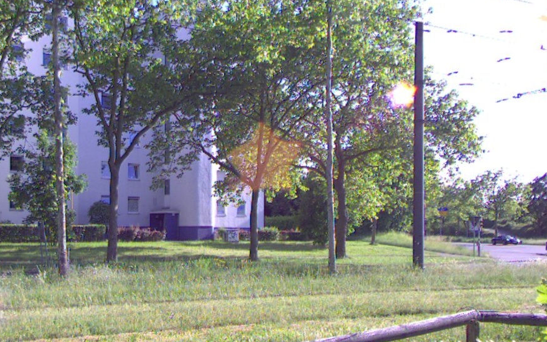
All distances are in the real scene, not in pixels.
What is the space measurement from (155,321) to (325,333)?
2321 millimetres

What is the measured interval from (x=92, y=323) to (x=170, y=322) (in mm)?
1133

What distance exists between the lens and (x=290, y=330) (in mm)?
8099

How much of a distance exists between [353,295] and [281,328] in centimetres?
373

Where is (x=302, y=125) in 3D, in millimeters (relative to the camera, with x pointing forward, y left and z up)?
(34363, -1432, 2341)

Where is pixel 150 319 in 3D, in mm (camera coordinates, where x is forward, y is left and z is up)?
(8474, 1725, -2035)

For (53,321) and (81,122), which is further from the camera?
(81,122)

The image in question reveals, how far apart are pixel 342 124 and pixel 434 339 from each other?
25537mm

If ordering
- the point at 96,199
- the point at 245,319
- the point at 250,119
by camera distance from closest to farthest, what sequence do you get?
1. the point at 245,319
2. the point at 250,119
3. the point at 96,199

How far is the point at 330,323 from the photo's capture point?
892 cm

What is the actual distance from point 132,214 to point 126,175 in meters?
3.30

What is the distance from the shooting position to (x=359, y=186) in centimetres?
4338

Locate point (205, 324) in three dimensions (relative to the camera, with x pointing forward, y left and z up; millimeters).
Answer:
(8200, 916, -2006)

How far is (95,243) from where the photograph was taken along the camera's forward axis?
3484cm

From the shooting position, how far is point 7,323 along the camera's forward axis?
24.4ft

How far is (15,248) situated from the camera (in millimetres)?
29179

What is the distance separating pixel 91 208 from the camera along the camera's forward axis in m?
46.1

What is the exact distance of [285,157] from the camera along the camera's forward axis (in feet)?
120

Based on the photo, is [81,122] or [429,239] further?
[429,239]

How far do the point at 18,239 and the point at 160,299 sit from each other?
27475 mm

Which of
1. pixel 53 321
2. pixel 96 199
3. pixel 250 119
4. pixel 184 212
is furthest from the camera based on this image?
pixel 184 212

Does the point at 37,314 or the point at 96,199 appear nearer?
the point at 37,314

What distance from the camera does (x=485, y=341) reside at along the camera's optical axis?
8.32m
